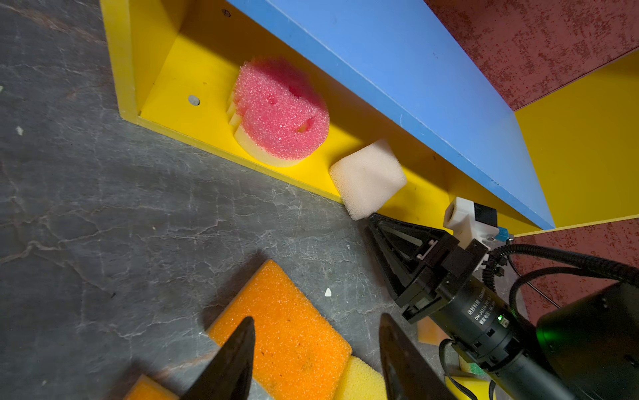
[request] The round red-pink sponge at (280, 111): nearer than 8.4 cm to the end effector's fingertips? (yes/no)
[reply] no
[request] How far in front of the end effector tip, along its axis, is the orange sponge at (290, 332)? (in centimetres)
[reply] approximately 6.0 cm
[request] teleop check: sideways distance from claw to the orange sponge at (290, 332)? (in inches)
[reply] 0.8 in left
